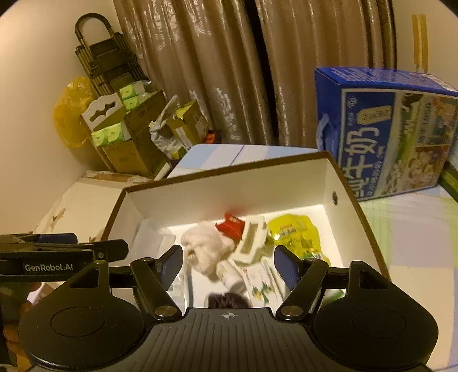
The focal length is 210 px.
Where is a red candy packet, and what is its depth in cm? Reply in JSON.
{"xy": [232, 226], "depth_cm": 34.0}
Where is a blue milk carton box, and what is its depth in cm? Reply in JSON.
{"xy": [387, 126], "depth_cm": 23.4}
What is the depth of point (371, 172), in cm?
29.6
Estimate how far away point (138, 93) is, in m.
1.14
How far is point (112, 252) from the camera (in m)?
0.16
